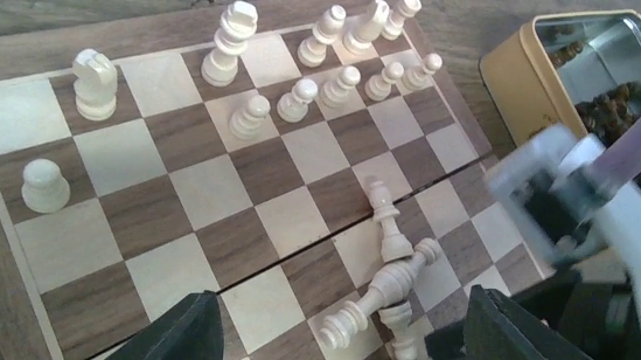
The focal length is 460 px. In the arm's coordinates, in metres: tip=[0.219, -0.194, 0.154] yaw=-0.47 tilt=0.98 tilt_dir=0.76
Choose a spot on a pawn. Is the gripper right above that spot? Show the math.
Pawn: pixel (44, 186)
Where the gripper would land: (219, 350)
Offset right in the image: about -0.074 m
Offset up in the image: about 0.051 m
Image right, in the arm's axes = (cos(yaw), sin(yaw)) = (cos(-0.47), sin(-0.47)) = (0.892, -0.453)
Image up, in the arm's axes = (-sin(yaw), cos(yaw)) = (0.453, 0.892)
Move = offset right * image right + offset up * image up = -0.074 * (0.892, -0.453) + 0.051 * (0.453, 0.892) = (-0.043, 0.079) m
New position = tip + move = (0.219, -0.194) + (-0.043, 0.079) = (0.176, -0.115) m
Length of the move = sqrt((-0.043)^2 + 0.079^2) = 0.090 m
Lined up (within 0.02 m)? 0.090 >= 0.02, so no
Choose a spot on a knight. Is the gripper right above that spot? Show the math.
Knight: pixel (96, 82)
Where the gripper would land: (219, 350)
Offset right in the image: about -0.066 m
Offset up in the image: about 0.094 m
Image right, in the arm's axes = (cos(yaw), sin(yaw)) = (cos(-0.47), sin(-0.47)) = (0.892, -0.453)
Image up, in the arm's axes = (-sin(yaw), cos(yaw)) = (0.453, 0.892)
Move = offset right * image right + offset up * image up = -0.066 * (0.892, -0.453) + 0.094 * (0.453, 0.892) = (-0.016, 0.114) m
New position = tip + move = (0.219, -0.194) + (-0.016, 0.114) = (0.203, -0.080) m
Length of the move = sqrt((-0.016)^2 + 0.114^2) = 0.115 m
Lined up (within 0.02 m)? 0.115 >= 0.02, so no
